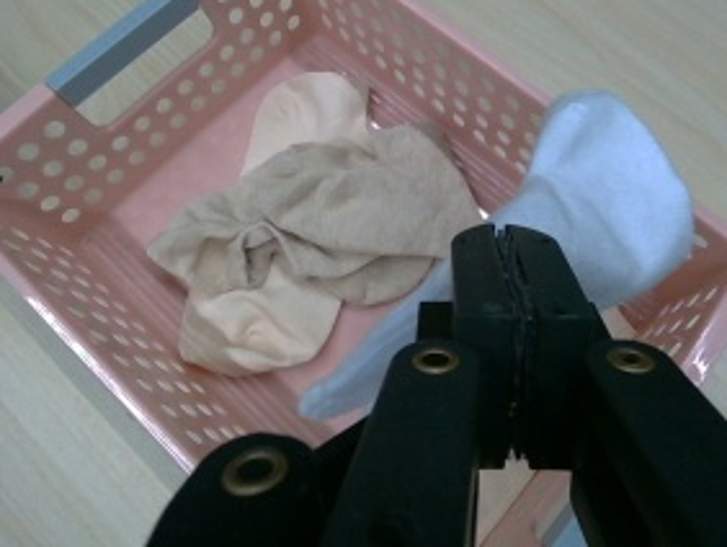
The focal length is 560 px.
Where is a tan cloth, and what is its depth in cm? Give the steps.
Location: (339, 218)
Edges: (188, 357), (402, 126)
Size in pixels = sqrt((402 - 188)^2 + (357 - 126)^2) = 315 px
True size: about 16.5 cm
Distance from the camera = focal length * true size / size in pixels = 560 * 16.5 / 315 = 29.3 cm
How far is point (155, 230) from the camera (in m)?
0.316
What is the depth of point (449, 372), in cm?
7.0
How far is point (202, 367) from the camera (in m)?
0.281
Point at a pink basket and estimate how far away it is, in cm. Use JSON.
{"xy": [63, 189], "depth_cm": 28.2}
